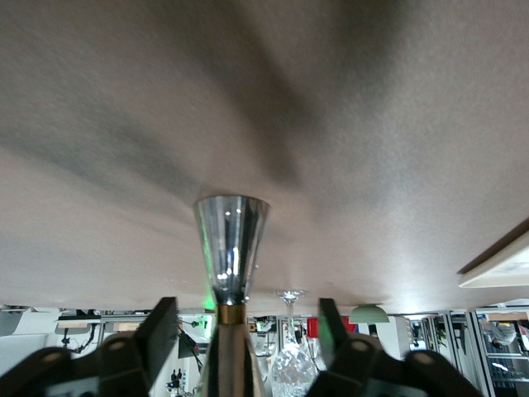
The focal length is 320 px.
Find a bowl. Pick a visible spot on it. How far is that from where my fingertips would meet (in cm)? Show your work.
Where the fingertips would meet: at (247, 323), depth ≈ 16.4 cm
Bowl: at (369, 313), depth ≈ 103.7 cm
Forward = object depth − fingertip depth = 103.7 − 16.4 = 87.3 cm
Right of the fingertips ≈ 34.2 cm
Down from the fingertips ≈ 29.8 cm
Distance = √(forward² + right² + down²) = √(87.3² + 34.2² + 29.8²) = 98.4 cm
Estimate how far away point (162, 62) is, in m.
0.07
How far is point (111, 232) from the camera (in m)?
0.20
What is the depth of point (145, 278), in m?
0.38
